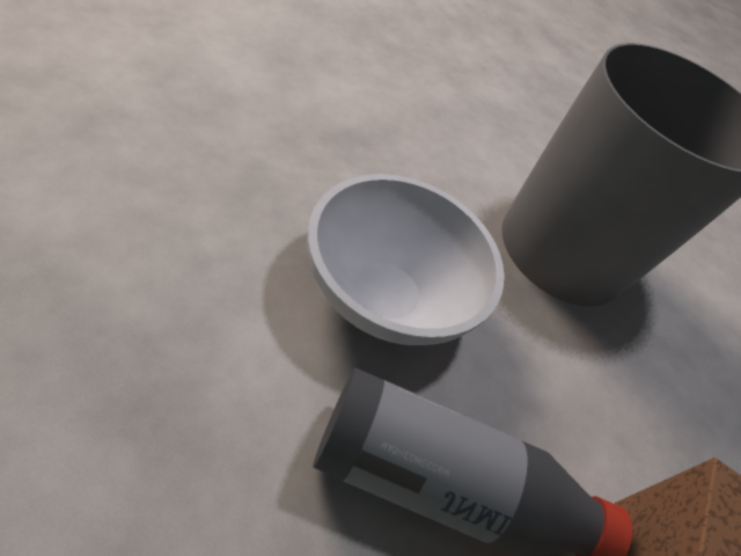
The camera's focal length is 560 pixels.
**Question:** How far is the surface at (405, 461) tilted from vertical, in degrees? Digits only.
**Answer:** 51

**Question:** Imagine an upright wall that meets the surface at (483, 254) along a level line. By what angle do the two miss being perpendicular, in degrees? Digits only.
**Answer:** 78

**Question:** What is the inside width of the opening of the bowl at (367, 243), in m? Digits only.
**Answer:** 0.11

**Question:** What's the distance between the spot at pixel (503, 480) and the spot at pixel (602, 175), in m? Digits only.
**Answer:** 0.18

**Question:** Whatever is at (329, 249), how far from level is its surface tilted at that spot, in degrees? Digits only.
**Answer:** 48

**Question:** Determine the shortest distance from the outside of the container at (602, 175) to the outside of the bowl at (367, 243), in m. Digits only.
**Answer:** 0.05

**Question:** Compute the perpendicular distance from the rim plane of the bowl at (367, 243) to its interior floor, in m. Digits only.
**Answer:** 0.04

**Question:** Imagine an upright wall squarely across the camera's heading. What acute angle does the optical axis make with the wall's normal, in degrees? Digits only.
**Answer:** 50

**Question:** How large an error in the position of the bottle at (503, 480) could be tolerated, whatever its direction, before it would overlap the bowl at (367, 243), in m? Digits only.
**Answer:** 0.02

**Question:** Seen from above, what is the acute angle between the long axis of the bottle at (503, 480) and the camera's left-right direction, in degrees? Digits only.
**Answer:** 18

